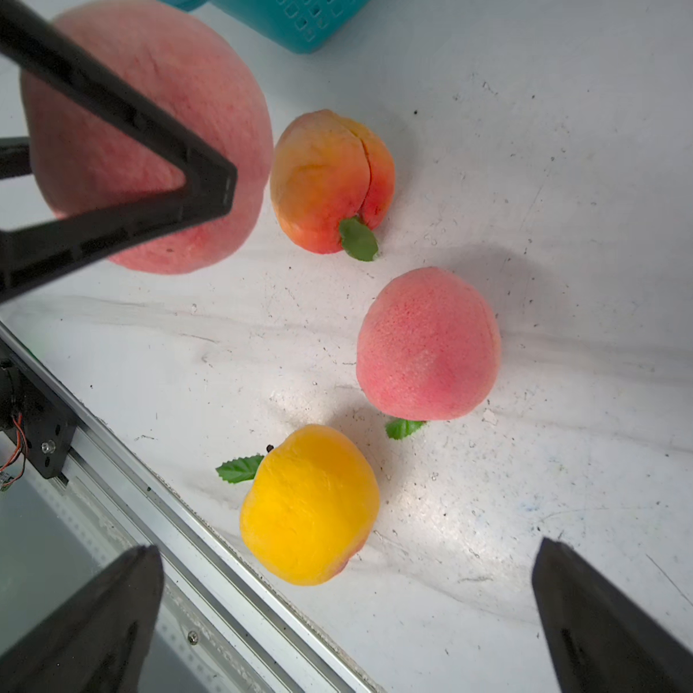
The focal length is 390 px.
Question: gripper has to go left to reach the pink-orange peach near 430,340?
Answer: No.

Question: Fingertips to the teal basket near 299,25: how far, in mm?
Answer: About 272 mm.

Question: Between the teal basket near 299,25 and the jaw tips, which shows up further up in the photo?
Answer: The teal basket near 299,25.

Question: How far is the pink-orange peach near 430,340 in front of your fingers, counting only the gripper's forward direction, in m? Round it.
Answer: About 0.09 m.

